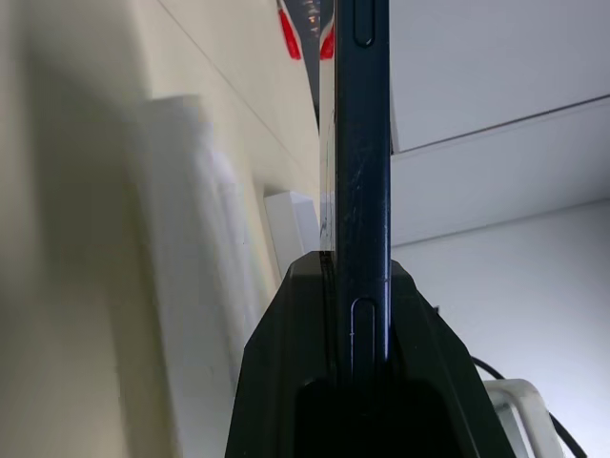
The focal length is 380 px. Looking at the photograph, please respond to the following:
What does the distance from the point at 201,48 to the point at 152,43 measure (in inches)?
3.30

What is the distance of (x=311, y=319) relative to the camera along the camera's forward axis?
0.067 m

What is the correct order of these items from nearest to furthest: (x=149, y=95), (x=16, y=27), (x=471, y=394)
(x=471, y=394) < (x=16, y=27) < (x=149, y=95)

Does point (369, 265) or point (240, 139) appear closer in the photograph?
point (369, 265)

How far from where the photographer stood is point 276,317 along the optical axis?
70mm

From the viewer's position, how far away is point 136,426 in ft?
0.442

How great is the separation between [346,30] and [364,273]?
4.1 cm

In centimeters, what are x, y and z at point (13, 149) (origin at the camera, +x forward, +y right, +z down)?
(11.7, -9.5, -2.7)

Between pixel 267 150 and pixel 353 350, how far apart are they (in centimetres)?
36.5

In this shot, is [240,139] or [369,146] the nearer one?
[369,146]

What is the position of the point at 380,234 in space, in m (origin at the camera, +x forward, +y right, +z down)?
(0.061, 0.012, 0.000)

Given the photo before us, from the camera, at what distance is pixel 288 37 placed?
68.6cm

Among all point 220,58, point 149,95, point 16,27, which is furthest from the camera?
point 220,58

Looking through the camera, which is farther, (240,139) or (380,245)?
(240,139)

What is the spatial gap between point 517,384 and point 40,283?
8.05 inches

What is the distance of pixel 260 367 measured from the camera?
6.1 cm

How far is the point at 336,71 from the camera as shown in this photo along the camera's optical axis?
63 mm

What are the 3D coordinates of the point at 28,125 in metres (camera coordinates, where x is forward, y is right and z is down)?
(0.125, -0.096, -0.036)

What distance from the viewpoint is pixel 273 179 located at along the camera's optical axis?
0.401m

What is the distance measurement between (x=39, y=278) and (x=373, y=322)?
0.109 metres

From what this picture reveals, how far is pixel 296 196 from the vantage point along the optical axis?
378 millimetres

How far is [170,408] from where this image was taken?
0.489ft
